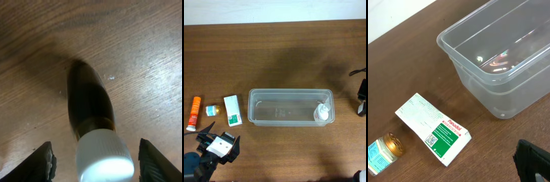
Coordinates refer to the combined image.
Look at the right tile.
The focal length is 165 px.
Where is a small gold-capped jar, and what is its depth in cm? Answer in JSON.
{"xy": [380, 150], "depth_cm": 22.2}
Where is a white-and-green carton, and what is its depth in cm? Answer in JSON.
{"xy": [433, 128], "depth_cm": 22.6}
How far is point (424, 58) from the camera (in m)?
0.395
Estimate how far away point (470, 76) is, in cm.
20.2
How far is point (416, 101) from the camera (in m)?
0.271
